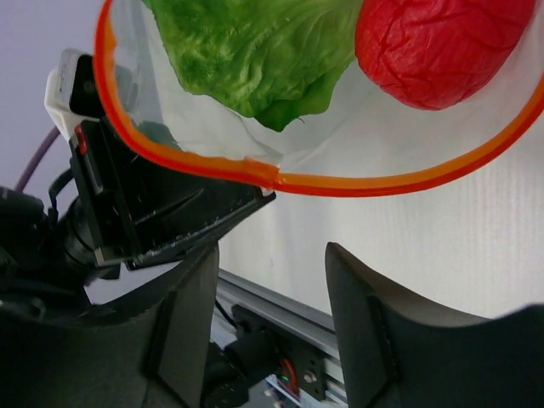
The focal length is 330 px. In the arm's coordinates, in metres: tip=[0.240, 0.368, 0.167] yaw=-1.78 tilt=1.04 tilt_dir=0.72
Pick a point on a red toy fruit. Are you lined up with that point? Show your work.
Red toy fruit: at (431, 51)
Spot straight below the gripper: (447, 188)
Offset right in the picture: about 0.041 m (measured in the arm's xy plane; from this camera angle, the point appears left of the landing spot)
Offset up in the picture: about 0.079 m
Picture right, in the arm's axes = (cos(yaw), sin(yaw)) = (cos(-1.78), sin(-1.78)) = (-0.208, -0.978)
Picture up, in the arm's axes = (-sin(yaw), cos(yaw)) = (0.978, -0.208)
Move = offset right * picture right + offset up * picture up = 0.041 * (-0.208, -0.978) + 0.079 * (0.978, -0.208) = (0.069, -0.057) m
New position = tip + move = (0.240, 0.368) + (0.069, -0.057) = (0.309, 0.311) m
Length of the move = sqrt(0.069^2 + (-0.057)^2) = 0.089 m
Lined up (within 0.02 m)? 0.089 >= 0.02, so no
